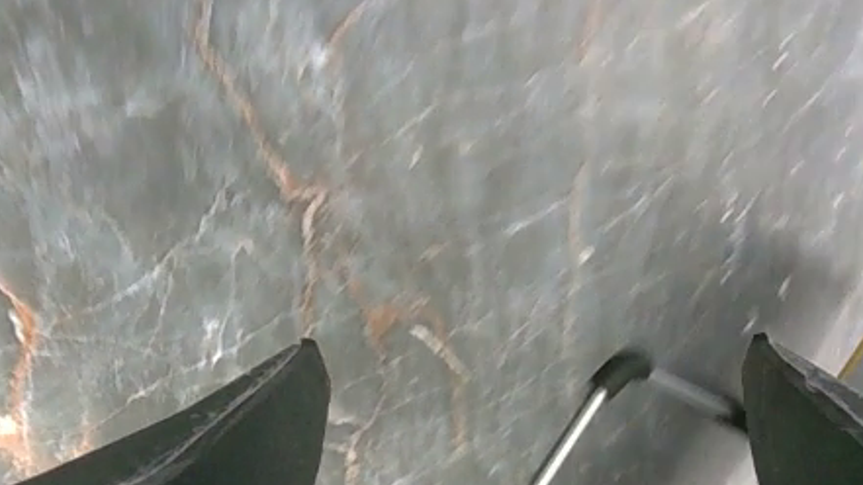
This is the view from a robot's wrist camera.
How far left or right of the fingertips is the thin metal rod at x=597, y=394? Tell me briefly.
Taken left-right from the claw, the thin metal rod at x=597, y=394 is located 0.9in right.

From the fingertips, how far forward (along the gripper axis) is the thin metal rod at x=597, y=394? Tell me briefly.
The approach depth from the fingertips to the thin metal rod at x=597, y=394 is about 3.3in.

